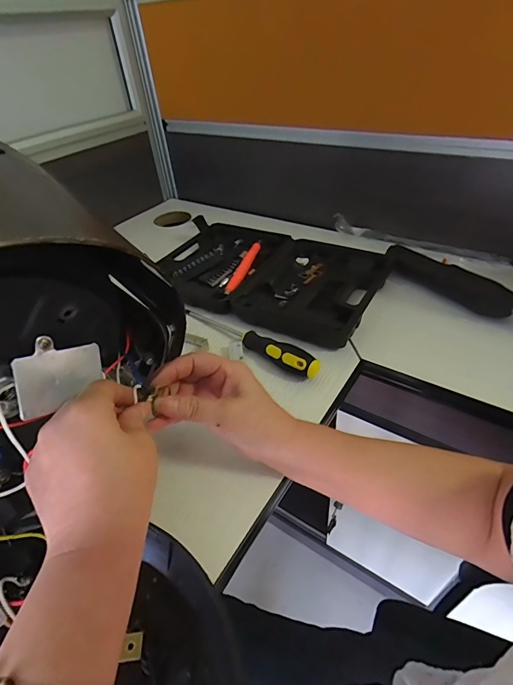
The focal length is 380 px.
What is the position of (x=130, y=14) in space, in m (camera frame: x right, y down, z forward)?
(-0.231, -0.603, 0.699)

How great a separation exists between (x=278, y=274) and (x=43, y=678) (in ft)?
1.666

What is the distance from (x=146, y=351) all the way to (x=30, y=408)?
11.7 cm

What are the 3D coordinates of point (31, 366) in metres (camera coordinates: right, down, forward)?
(-0.150, 0.016, 0.254)

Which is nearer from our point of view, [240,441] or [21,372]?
[21,372]

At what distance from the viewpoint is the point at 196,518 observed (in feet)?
1.089

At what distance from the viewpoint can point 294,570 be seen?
3.233 feet

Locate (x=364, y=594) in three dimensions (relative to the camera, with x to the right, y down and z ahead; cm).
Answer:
(26.1, 60.7, 91.4)

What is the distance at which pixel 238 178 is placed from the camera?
0.773 meters

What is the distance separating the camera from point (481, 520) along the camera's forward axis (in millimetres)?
309

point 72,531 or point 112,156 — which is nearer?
point 72,531

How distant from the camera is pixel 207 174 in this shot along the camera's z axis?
2.665 feet

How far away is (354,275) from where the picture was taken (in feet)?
1.914

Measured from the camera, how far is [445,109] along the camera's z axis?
1.619ft

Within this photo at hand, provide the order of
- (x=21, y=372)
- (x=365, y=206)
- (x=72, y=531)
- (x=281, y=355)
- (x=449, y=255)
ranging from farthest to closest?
(x=365, y=206) > (x=449, y=255) > (x=281, y=355) > (x=21, y=372) > (x=72, y=531)

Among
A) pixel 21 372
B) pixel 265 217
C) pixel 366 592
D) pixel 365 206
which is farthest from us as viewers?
pixel 366 592

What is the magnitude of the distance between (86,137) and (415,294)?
68.4cm

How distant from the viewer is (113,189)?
2.709 ft

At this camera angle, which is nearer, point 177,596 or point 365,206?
point 177,596

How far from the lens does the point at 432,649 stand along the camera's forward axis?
0.447m

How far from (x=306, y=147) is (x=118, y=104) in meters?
0.430

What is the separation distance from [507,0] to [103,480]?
0.389m

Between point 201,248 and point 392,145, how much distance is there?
0.346m
